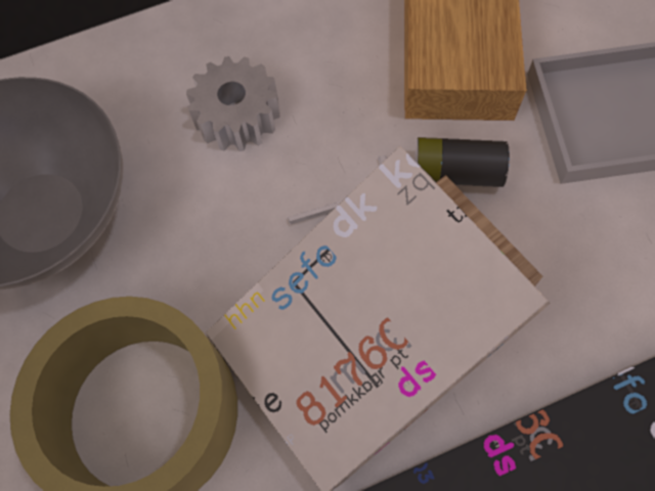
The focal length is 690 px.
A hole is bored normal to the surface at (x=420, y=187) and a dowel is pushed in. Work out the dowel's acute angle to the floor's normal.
~23 deg.

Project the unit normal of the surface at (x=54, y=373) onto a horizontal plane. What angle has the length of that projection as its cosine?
~0 deg.

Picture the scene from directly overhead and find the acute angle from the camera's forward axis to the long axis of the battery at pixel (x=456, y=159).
~81 deg.

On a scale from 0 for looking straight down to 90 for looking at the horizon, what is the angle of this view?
~22 deg.

